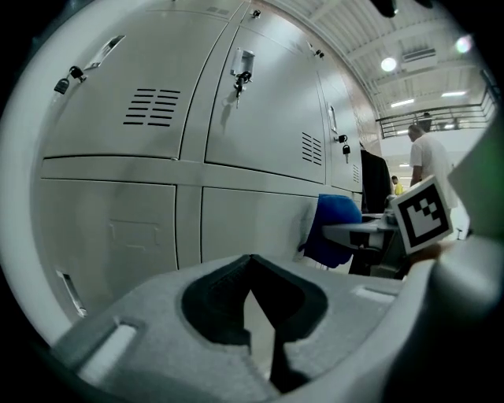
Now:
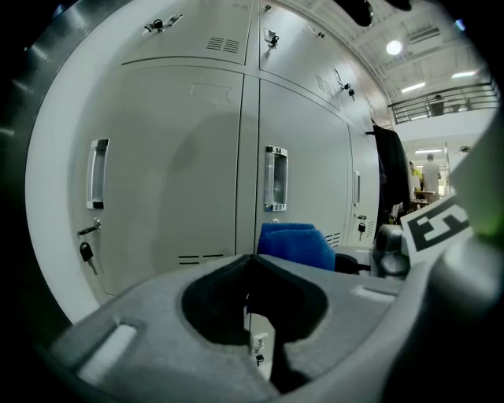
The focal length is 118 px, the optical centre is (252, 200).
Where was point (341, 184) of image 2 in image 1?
hidden
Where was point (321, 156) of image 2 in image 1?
hidden
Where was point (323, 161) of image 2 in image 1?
hidden
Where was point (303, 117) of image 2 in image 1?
[266, 232]
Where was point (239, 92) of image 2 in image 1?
[172, 229]
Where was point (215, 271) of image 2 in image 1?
on the gripper
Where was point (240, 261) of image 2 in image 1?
on the gripper
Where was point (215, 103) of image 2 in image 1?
[146, 254]
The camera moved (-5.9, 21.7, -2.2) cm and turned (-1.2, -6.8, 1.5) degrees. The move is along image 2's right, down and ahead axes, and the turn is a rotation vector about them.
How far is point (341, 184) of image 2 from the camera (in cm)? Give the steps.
Match in image 1: hidden, so can't triangulate
Depth by eye ≈ 25.4 cm
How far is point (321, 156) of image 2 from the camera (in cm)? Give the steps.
Match in image 1: hidden, so can't triangulate
Depth by eye ≈ 22.5 cm
